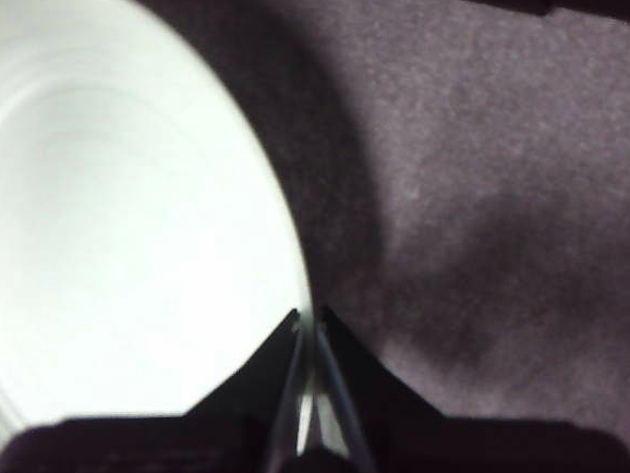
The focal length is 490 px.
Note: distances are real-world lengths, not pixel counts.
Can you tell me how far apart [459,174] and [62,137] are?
0.136 meters

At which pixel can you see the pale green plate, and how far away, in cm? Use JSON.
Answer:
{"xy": [95, 216], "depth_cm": 17.4}

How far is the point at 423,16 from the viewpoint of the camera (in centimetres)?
12.7

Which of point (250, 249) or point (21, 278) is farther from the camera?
point (21, 278)

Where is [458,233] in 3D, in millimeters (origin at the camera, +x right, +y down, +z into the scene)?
(36, -1, 125)

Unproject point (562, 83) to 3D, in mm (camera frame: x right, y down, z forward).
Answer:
(56, -34, 110)

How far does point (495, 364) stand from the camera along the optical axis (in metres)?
0.122

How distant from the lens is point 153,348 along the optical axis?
173 millimetres

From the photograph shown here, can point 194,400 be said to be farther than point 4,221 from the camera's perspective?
No

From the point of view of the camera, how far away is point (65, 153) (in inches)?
6.84

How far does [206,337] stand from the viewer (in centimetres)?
16.0

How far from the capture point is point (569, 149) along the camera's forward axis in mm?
111

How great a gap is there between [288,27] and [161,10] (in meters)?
0.060

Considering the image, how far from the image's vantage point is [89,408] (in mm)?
189

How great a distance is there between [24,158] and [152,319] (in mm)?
77

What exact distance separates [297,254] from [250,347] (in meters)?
0.043

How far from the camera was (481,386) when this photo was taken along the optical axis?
0.409 ft

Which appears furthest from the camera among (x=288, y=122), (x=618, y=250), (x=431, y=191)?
(x=288, y=122)
